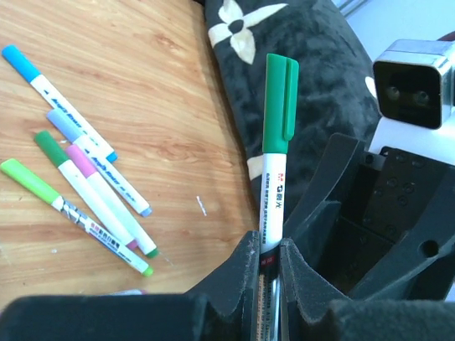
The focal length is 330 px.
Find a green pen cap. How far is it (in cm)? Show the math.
Pixel: (44, 140)
Endpoints: (38, 133), (63, 162)
Apparent size = √((63 − 38)² + (162 − 133)²) = 38 px
Physical size ≈ 3.0 cm
Depth = focal length × physical size / apparent size = 330 × 3.0 / 38 = 26.1 cm
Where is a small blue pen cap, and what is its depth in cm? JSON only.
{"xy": [58, 116], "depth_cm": 28.5}
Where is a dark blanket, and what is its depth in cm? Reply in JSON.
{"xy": [307, 31], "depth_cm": 47.5}
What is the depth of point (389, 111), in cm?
19.9
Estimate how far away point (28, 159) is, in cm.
26.0
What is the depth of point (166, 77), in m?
0.44
